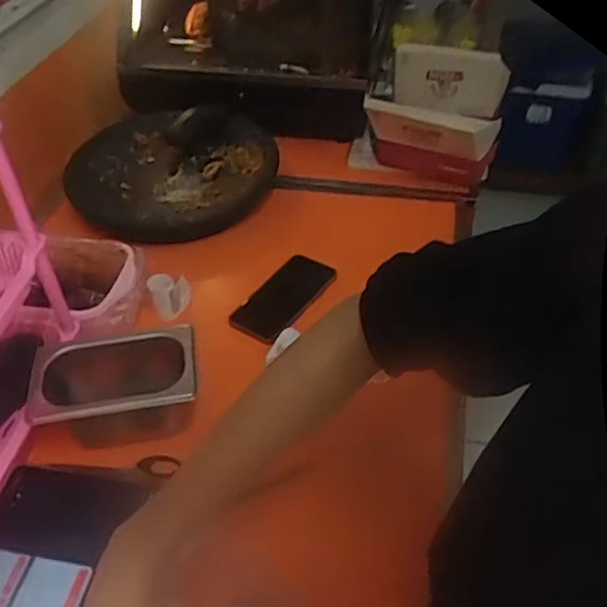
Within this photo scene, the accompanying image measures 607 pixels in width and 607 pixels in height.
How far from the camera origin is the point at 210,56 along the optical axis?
116.1cm

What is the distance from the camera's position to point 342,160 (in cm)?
117.7

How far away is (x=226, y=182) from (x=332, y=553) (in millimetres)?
647

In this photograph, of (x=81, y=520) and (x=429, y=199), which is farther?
(x=429, y=199)

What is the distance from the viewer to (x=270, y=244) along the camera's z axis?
1034mm

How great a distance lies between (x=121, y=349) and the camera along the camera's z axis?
726 mm

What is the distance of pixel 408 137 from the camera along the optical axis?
3.314ft

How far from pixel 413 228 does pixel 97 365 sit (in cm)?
58.4

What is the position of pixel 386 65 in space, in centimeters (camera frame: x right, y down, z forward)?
(18.4, -52.8, 140.3)

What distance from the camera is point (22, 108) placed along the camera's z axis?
110.5 cm

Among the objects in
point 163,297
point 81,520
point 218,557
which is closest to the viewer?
point 218,557

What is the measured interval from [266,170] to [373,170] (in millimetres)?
192

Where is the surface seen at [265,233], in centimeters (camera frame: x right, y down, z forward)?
(-6.2, -11.4, 103.2)

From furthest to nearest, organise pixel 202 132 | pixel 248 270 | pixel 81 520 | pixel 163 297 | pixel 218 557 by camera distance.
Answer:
1. pixel 202 132
2. pixel 248 270
3. pixel 163 297
4. pixel 81 520
5. pixel 218 557

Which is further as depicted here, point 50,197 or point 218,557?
point 50,197

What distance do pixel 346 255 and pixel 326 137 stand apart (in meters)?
0.28

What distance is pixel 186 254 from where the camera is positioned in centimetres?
95.3

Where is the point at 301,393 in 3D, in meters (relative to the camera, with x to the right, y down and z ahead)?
(-0.002, 0.062, 0.436)

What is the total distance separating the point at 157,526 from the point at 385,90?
1114 mm

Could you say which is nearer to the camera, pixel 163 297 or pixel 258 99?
pixel 163 297

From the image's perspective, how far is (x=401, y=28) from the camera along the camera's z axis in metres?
1.45

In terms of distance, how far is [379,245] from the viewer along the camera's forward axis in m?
1.09

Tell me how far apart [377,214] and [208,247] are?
291 mm
